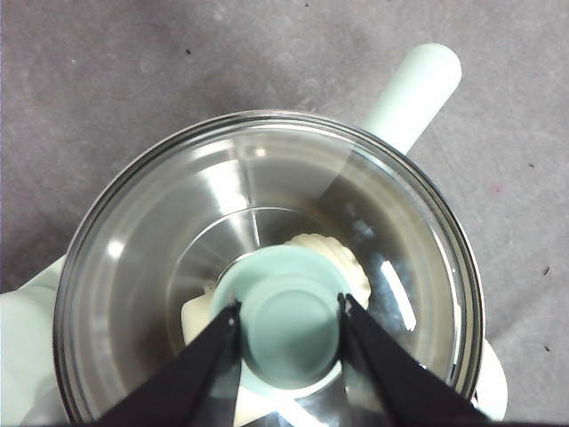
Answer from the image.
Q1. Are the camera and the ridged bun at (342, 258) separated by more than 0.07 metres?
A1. Yes

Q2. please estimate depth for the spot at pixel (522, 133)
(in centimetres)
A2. Looks like 34.1 centimetres.

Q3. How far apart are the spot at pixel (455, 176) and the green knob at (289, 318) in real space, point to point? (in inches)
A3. They're about 10.6 inches apart.

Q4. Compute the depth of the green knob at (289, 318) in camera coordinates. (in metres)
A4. 0.107 metres or so.

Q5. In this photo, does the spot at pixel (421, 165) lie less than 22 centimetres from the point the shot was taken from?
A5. No

